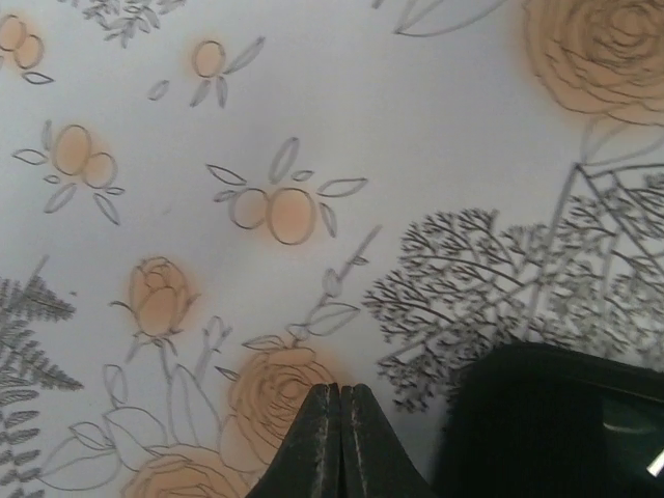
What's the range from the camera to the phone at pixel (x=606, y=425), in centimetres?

Around 8.5 cm

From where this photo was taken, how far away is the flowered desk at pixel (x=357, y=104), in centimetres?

Around 9.7 cm

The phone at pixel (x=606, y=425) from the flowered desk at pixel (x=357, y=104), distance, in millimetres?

Around 81 mm

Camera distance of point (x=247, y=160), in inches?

Around 4.1 in

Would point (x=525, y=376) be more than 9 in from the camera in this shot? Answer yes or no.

No

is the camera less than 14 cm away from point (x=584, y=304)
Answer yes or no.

Yes

